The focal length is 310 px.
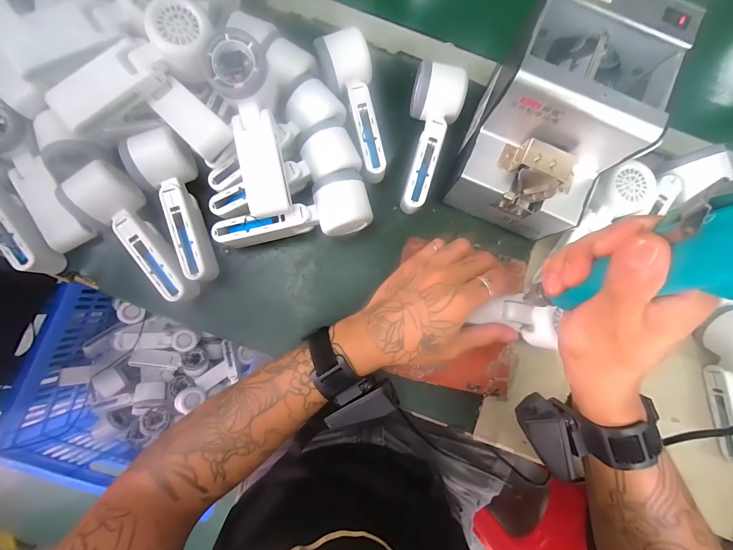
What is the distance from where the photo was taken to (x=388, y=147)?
36.9cm

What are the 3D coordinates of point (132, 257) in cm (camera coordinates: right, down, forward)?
(-23.2, -1.7, 30.9)

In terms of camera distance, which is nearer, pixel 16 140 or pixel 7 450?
pixel 16 140

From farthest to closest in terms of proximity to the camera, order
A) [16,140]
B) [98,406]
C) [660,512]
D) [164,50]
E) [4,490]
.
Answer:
[4,490]
[98,406]
[16,140]
[164,50]
[660,512]

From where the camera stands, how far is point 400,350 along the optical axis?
0.272 m

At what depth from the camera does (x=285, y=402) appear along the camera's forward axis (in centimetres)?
27.3

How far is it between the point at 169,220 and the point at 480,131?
0.322 m

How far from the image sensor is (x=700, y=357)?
353 mm

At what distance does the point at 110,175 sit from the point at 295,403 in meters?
0.287

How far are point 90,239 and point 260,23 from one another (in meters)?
0.303

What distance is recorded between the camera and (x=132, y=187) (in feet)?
1.081

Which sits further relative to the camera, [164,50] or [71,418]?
[71,418]

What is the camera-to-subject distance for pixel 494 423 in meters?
0.346

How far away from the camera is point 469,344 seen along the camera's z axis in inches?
11.20

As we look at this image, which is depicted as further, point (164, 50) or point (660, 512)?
point (164, 50)

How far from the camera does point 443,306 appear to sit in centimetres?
25.8

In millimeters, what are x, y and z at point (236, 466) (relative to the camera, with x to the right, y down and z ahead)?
(-113, 166, 270)

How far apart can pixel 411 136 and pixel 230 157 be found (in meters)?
0.207

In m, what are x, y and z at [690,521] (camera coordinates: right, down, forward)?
(0.236, 0.180, 0.227)

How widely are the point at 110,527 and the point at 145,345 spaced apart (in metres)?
0.566

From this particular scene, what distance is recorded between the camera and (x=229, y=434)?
0.871 ft

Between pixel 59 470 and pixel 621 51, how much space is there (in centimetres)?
103.1

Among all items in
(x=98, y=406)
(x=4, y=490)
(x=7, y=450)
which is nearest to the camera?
(x=7, y=450)
